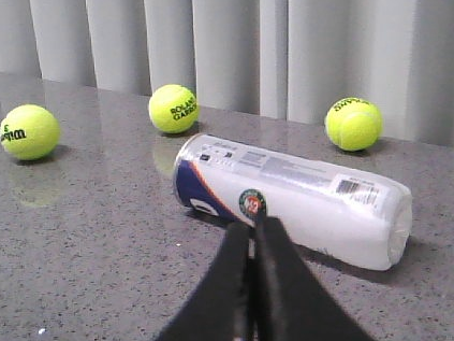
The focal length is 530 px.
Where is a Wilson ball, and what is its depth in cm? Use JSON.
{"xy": [28, 131], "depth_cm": 62.2}
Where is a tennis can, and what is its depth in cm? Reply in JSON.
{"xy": [348, 213], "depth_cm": 40.3}
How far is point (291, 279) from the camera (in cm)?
8.7
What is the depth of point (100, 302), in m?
0.398
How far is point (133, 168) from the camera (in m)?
0.629
